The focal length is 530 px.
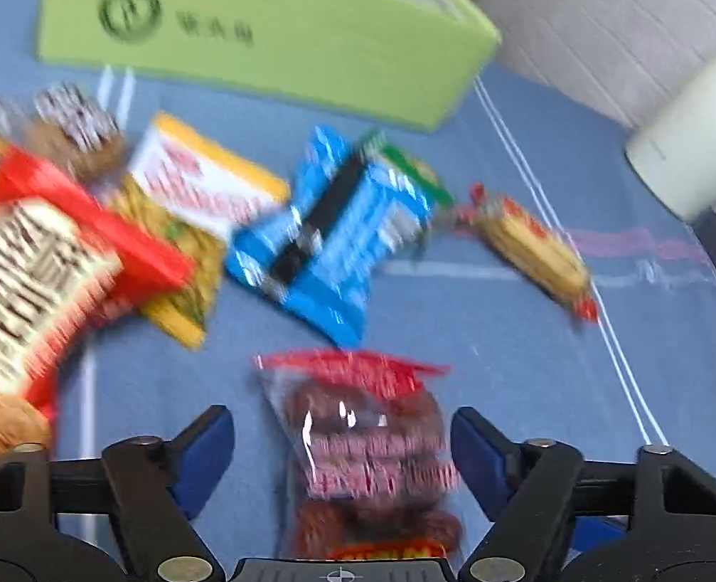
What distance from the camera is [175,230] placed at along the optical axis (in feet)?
0.625

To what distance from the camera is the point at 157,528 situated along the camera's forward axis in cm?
6.9

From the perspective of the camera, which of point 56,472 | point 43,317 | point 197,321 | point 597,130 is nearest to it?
point 56,472

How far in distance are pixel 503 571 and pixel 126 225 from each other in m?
0.155

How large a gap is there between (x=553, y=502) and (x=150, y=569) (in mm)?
63

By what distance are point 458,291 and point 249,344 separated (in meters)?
0.125

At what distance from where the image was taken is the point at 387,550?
6.13 inches

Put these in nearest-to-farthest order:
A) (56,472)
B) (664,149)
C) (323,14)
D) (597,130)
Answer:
(56,472) < (323,14) < (664,149) < (597,130)

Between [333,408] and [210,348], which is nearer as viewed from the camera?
[333,408]

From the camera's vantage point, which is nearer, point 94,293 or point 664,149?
point 94,293

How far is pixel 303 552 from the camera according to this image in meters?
0.149

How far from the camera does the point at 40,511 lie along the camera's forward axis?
0.067 m

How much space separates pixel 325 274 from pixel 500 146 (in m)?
0.264

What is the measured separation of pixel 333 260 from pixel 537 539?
168 millimetres

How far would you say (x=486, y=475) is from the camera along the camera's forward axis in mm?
116

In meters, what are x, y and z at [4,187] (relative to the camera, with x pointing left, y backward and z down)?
(0.123, -0.153, -0.036)

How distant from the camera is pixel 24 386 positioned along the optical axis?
4.85 inches

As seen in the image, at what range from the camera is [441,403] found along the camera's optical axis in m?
0.233

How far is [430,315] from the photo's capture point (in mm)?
263

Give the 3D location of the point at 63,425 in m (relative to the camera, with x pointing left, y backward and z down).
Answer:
(0.098, -0.153, 0.045)

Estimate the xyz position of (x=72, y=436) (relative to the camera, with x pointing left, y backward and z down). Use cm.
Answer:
(9.4, -15.3, 4.8)

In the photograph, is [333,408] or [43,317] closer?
[43,317]

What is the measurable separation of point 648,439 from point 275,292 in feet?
0.792
